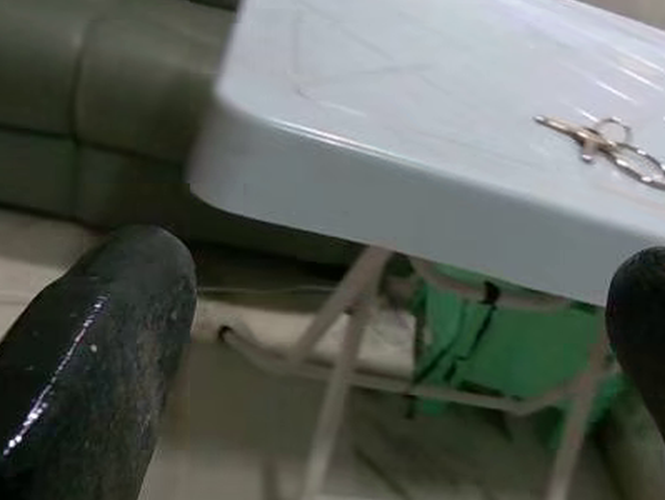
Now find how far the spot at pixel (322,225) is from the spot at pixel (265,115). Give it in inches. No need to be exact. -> 2 inches
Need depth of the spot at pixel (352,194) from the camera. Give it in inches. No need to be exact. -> 11 inches
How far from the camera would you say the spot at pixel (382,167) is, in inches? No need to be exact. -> 11 inches
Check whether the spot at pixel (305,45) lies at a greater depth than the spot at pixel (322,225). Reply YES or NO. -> YES
